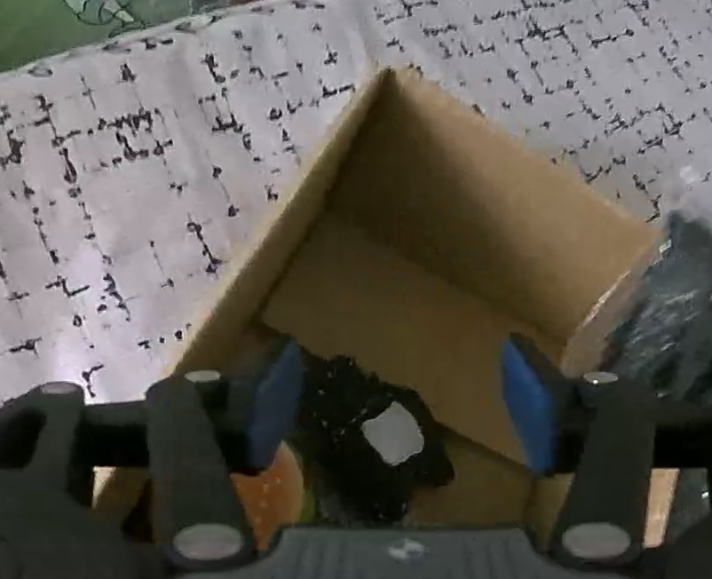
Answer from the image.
**Guess how far the spot at column 412, row 399 is from the lens.**
approximately 25.1 cm

**Depth estimate for the spot at column 436, row 460, please.**
approximately 24.7 cm

**Check if the spot at column 410, row 452 is closer to camera than the spot at column 690, row 330. Answer yes or no.**
no

**How far off is the spot at column 510, row 306 from whoever took this picture?**
approximately 30.3 cm

**how far is it the spot at column 412, row 399 to the spot at column 436, row 460**
approximately 2.6 cm

